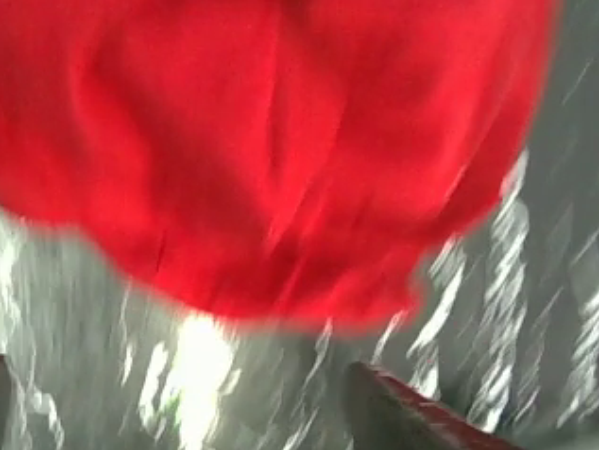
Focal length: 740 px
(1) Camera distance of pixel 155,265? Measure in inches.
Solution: 12.4 inches from the camera.
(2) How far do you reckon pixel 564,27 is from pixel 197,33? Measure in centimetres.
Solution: Approximately 28.2 centimetres.
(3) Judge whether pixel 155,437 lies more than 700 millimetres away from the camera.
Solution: Nope.
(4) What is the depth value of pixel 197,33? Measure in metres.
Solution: Around 0.264 metres.
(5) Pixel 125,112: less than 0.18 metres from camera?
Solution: Nope.
